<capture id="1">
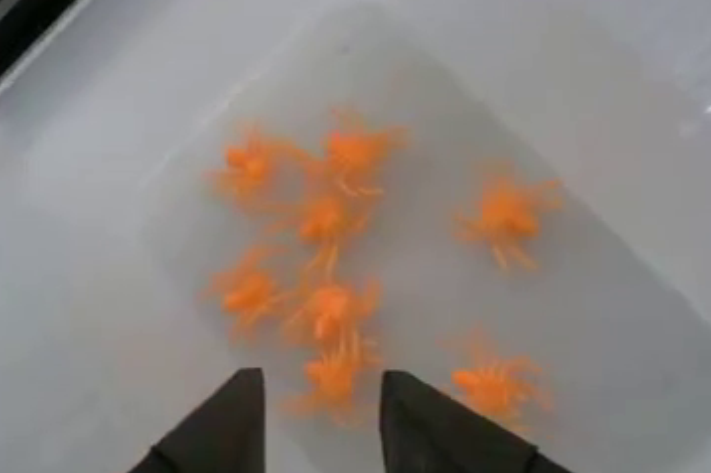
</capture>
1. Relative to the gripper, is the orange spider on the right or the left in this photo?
left
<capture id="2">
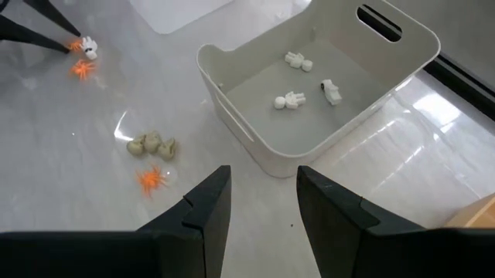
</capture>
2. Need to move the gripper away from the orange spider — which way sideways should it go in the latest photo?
right
